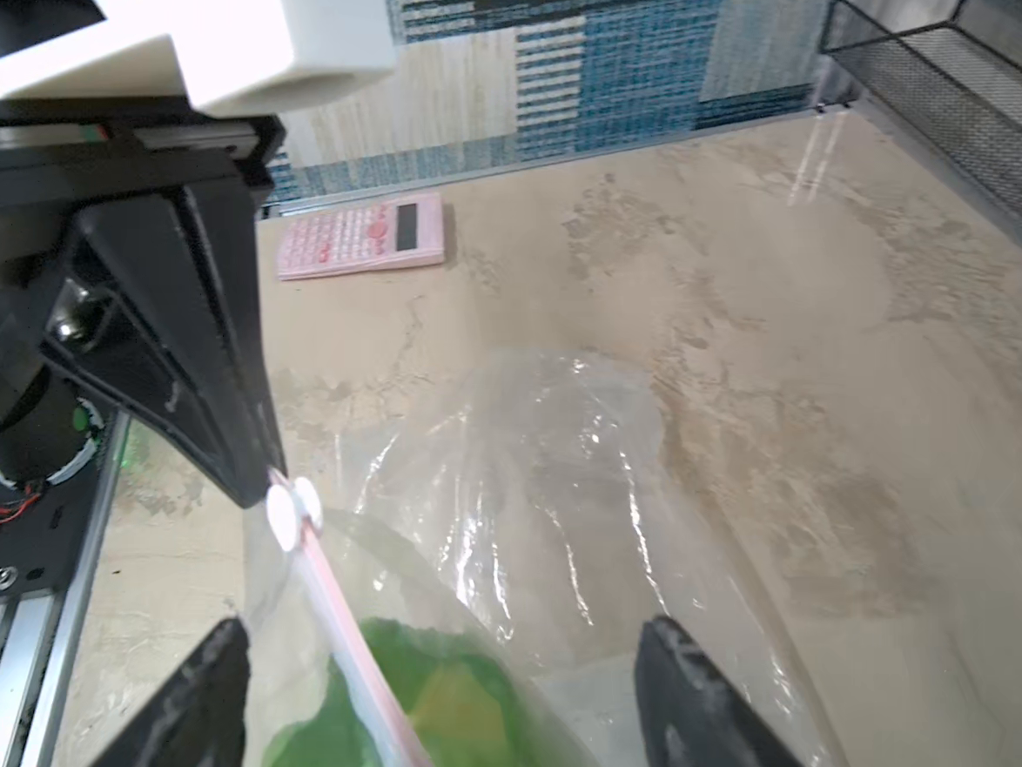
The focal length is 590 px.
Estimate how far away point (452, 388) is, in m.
0.43
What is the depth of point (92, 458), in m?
0.42
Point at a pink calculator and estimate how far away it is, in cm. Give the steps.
Location: (367, 236)
Opposite edges: (280, 245), (445, 226)
Apparent size = sqrt((445 - 280)^2 + (245 - 226)^2) = 166 px
True size ≈ 15.7 cm
Distance = focal length * true size / apparent size = 590 * 15.7 / 166 = 55.8 cm
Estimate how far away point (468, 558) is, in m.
0.35
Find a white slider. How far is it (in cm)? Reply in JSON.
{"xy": [290, 512], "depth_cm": 15.3}
